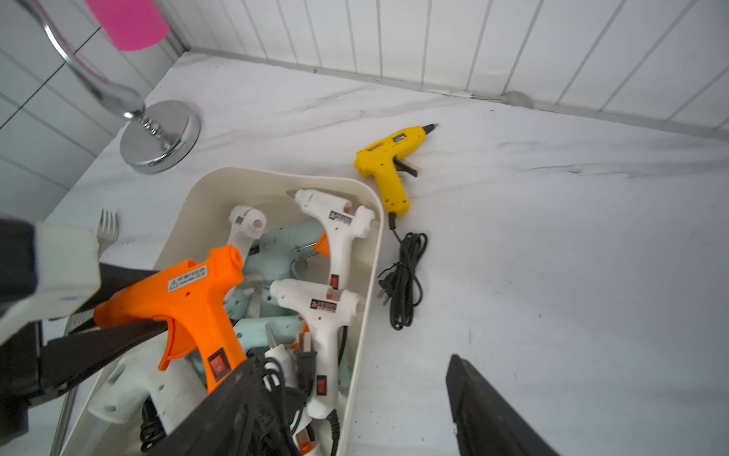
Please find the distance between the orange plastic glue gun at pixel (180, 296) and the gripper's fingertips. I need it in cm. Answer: 15.0cm
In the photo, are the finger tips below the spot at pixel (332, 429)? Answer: no
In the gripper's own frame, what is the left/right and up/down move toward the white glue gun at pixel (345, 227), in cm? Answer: left: 1.2cm, down: 3.8cm
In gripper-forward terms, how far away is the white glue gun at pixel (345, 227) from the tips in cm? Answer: 19.3cm
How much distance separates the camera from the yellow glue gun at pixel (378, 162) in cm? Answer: 36.6cm
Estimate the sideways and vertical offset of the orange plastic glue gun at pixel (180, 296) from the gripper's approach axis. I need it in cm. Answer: left: 12.4cm, down: 3.3cm
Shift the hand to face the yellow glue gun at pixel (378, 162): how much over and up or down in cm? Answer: right: 3.1cm, up: 0.3cm
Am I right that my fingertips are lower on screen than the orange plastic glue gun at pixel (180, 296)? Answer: yes
